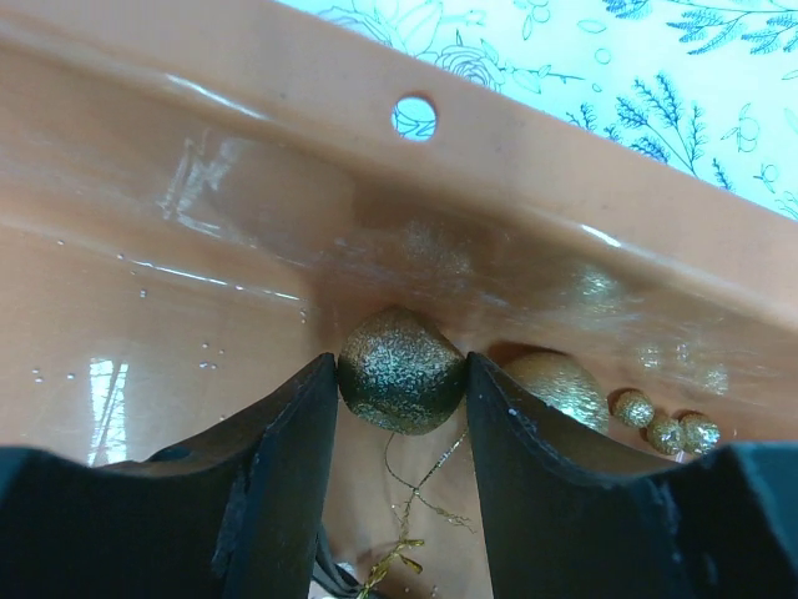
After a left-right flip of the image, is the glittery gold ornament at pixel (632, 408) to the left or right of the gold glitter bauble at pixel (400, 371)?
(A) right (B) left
B

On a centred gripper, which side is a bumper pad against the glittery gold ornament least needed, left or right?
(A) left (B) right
A

